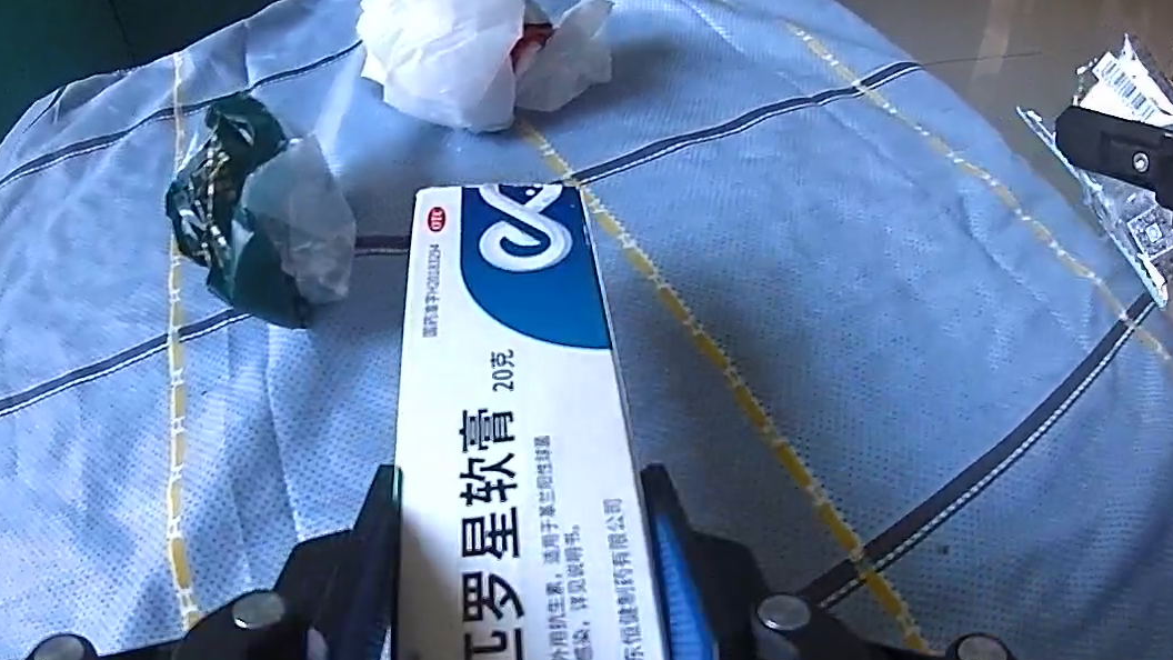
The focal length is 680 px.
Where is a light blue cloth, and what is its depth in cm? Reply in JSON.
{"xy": [1035, 460], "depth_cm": 15.1}
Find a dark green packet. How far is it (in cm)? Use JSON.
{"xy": [221, 235], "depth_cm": 19.1}
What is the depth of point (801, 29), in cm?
31.6
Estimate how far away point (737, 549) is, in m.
0.090
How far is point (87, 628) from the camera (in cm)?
14.6
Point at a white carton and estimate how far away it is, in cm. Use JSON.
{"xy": [530, 656], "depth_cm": 8.7}
